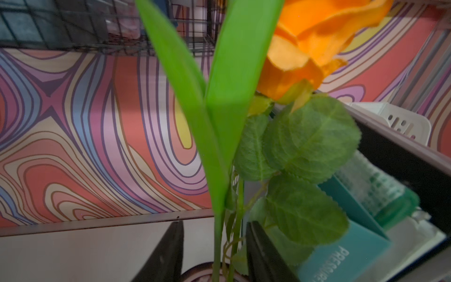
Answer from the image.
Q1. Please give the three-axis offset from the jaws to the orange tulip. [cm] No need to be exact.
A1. right by 4 cm, up by 10 cm, forward by 2 cm

